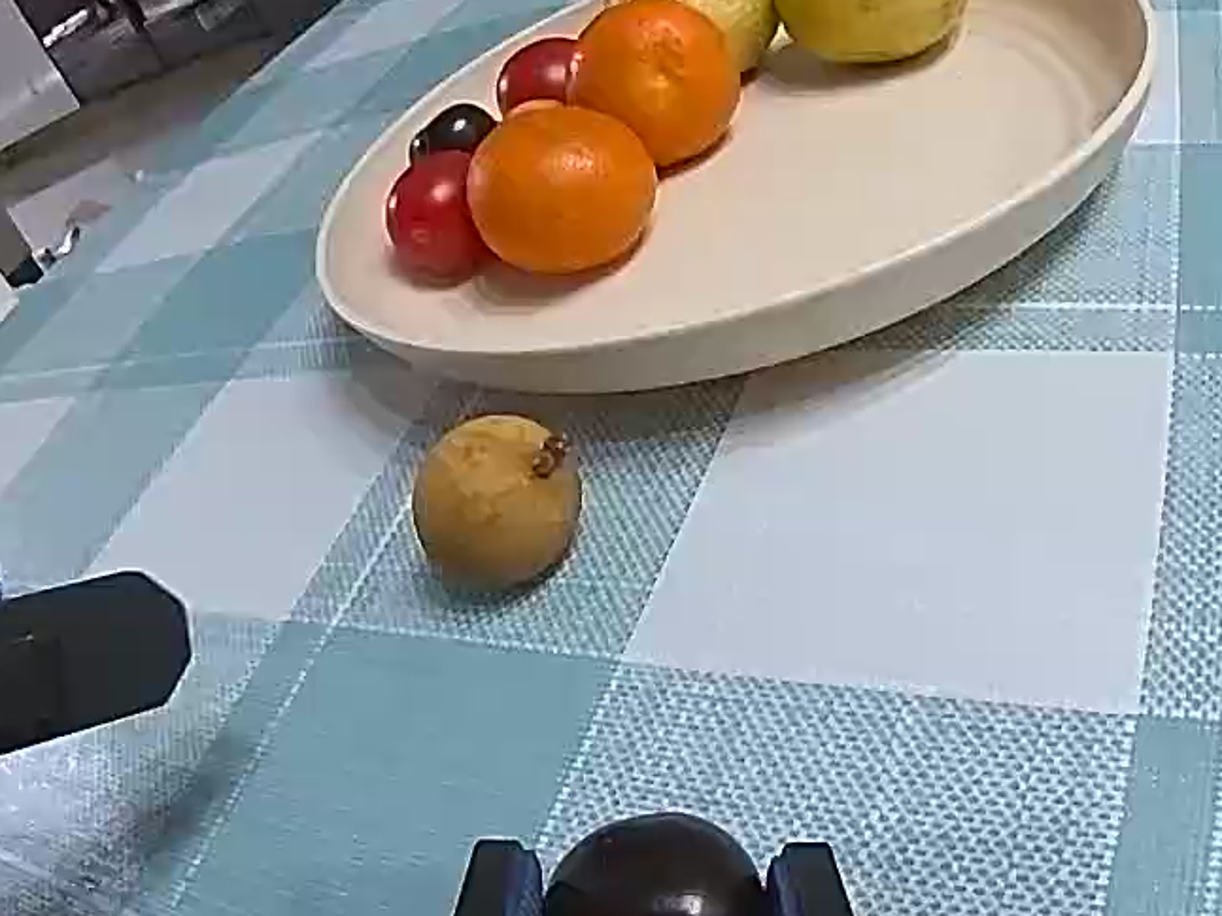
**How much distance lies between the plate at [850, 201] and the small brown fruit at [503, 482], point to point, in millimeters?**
103 millimeters

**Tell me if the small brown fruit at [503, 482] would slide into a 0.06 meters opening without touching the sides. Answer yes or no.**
yes

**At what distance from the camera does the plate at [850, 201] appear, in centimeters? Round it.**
23 centimeters

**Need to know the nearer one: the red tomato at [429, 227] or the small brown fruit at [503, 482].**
the small brown fruit

